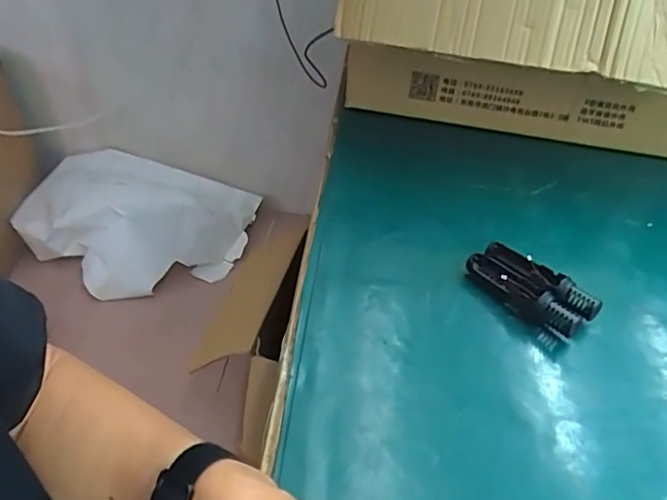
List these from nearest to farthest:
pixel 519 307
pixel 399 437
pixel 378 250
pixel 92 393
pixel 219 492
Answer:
pixel 219 492, pixel 92 393, pixel 399 437, pixel 519 307, pixel 378 250

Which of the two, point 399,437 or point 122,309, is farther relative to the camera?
point 122,309

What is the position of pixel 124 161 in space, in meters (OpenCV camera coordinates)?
(-0.634, -0.267, 1.613)

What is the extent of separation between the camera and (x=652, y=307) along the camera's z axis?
53.8 centimetres

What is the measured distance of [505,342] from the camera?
0.497 metres

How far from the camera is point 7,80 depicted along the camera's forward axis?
5.270ft

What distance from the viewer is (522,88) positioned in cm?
71.3

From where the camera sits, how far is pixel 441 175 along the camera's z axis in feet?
2.940

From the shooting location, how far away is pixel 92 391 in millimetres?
372

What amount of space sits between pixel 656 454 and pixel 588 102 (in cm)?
48.0

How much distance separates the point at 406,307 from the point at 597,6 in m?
0.444

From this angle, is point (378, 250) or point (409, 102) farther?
point (409, 102)

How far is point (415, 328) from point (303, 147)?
1156 mm

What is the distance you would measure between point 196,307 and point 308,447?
1228 millimetres

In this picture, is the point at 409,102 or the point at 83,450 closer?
the point at 83,450

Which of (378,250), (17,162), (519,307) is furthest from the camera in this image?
(17,162)

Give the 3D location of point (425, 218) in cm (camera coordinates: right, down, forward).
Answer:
(16.0, -5.5, 91.5)

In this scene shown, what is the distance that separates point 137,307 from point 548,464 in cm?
134.8

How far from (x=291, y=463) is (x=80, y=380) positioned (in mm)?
163

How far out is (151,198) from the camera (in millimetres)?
1554

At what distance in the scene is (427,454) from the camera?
0.399m

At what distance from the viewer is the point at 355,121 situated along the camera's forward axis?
2.828ft

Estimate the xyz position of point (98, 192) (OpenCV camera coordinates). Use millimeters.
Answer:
(-667, -164, 1515)
